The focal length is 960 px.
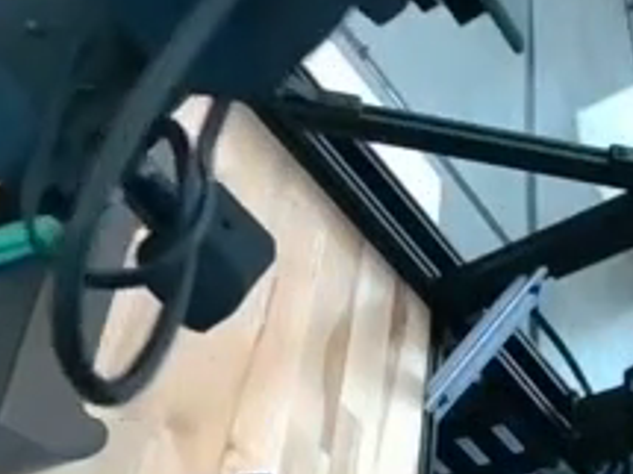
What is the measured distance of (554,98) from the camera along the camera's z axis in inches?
182.97

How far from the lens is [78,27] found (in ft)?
0.90

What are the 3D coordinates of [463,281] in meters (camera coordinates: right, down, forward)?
(0.125, 0.039, 0.814)

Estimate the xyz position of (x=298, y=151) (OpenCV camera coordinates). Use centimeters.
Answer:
(-1.3, -6.3, 74.2)

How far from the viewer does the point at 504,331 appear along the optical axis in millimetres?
787

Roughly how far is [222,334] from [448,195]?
0.39m

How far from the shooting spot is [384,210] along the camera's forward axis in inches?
31.26

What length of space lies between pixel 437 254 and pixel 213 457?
364 millimetres

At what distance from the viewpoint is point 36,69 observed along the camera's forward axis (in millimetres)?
277

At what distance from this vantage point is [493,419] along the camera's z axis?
89.9 centimetres

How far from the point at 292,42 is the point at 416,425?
20.36 inches

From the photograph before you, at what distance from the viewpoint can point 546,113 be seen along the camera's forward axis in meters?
4.46

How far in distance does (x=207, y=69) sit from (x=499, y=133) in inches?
19.71

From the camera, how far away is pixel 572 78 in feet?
15.91

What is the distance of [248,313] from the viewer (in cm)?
61.3

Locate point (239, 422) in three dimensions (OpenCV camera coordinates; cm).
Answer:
(-4.5, 11.0, 55.8)

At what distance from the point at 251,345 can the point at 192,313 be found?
0.27 meters

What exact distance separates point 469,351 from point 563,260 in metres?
0.11
